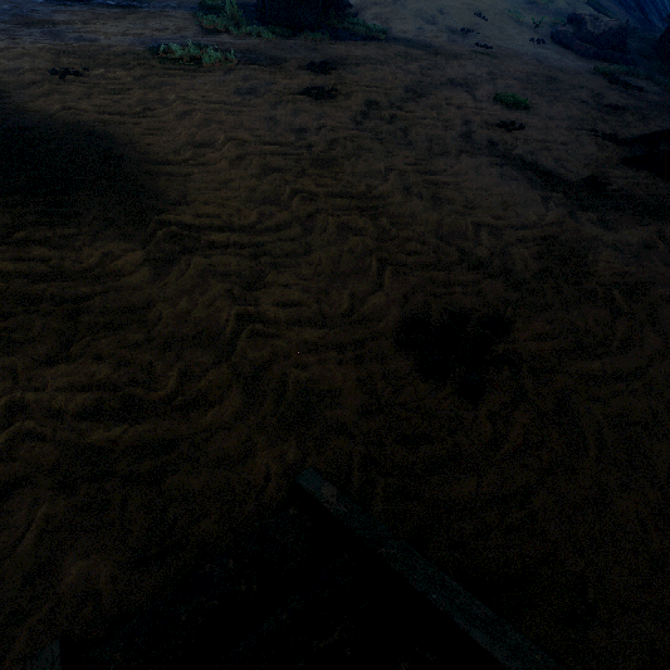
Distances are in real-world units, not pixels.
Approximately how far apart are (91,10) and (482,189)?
8.98 m

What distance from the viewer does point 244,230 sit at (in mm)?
3718

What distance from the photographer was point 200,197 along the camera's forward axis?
3959 mm

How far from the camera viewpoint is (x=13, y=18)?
7413 mm

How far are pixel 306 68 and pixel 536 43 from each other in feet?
35.9

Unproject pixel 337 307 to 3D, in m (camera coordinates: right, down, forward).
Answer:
(0.02, -0.22, 3.15)

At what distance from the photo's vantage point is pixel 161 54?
672 centimetres

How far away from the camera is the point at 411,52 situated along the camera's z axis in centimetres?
956

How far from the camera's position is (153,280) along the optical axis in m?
3.13

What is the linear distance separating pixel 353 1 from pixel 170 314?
15621 mm

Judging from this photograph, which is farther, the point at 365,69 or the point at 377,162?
the point at 365,69

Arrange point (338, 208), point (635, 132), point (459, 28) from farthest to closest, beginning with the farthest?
1. point (459, 28)
2. point (635, 132)
3. point (338, 208)

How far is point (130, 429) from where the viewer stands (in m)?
2.24

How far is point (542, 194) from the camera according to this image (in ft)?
16.6

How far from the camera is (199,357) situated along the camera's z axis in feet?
8.73

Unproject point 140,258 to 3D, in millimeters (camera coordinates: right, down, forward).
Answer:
(-1539, -608, 3234)

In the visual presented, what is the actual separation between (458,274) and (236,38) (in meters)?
7.83

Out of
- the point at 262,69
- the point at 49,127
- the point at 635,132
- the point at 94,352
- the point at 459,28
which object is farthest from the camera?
the point at 459,28

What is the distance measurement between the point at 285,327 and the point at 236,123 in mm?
3744

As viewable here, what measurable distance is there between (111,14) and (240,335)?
9.55 meters

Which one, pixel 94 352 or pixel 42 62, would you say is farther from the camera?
pixel 42 62

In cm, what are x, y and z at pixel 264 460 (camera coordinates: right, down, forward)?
(-38, 69, 222)

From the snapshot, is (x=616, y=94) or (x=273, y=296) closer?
(x=273, y=296)
